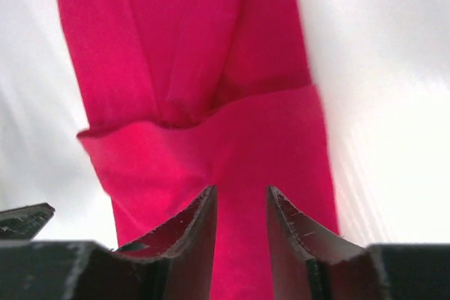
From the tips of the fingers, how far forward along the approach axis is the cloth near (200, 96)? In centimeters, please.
10.5
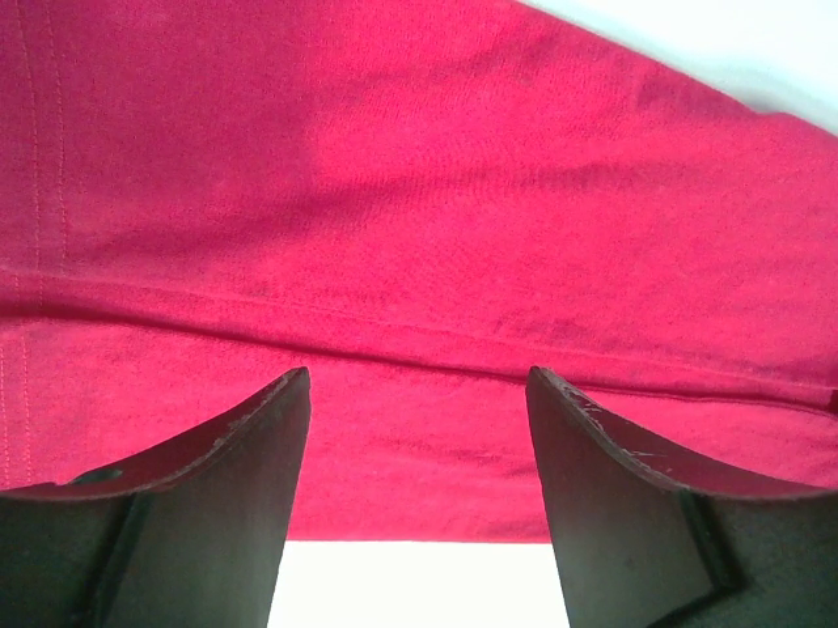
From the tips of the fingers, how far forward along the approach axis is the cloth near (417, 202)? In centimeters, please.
6.2
